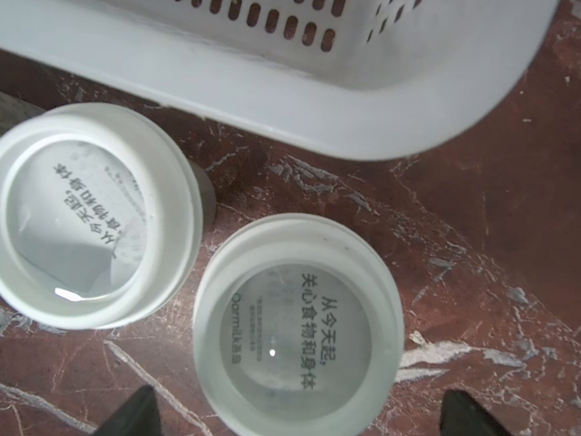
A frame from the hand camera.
### you're the gripper. is the pale perforated basket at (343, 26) less than 0.1 metres from your fingertips?
A: No B: Yes
A

### fingertips to the yogurt cup at (297, 301) under 0.05 metres?
A: No B: Yes
B

